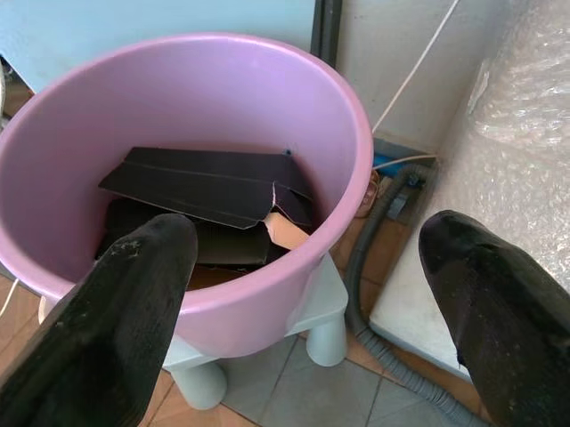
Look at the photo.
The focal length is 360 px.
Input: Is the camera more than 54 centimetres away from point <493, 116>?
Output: No.
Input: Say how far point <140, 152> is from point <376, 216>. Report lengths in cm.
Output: About 60.8 centimetres.
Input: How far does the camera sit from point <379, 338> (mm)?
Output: About 742 millimetres.
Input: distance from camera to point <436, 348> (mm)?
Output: About 635 millimetres.
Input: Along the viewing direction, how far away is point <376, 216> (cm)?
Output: About 89.1 centimetres.
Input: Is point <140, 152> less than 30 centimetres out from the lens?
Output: No.
